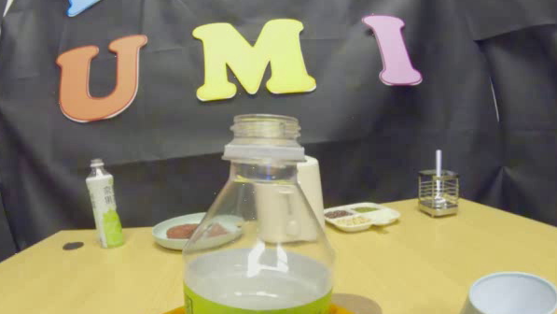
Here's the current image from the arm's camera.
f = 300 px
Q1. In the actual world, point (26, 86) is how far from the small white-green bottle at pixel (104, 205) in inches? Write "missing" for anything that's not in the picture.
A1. 25.3 in

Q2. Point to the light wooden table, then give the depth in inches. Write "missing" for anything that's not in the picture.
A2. (36, 303), 10.3 in

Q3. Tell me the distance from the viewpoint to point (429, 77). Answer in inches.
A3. 35.4 in

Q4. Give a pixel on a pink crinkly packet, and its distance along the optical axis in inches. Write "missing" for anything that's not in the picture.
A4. missing

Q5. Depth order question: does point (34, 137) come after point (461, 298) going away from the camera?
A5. yes

